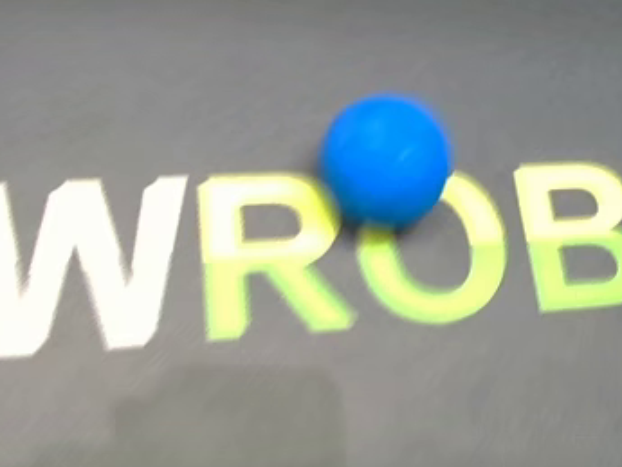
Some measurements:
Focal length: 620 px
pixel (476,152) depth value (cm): 16.5
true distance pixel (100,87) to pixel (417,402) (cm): 10.6
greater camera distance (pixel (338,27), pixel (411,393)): pixel (338,27)
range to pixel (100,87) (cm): 15.6
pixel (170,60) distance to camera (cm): 16.0
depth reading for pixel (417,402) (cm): 14.1
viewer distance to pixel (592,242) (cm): 16.1
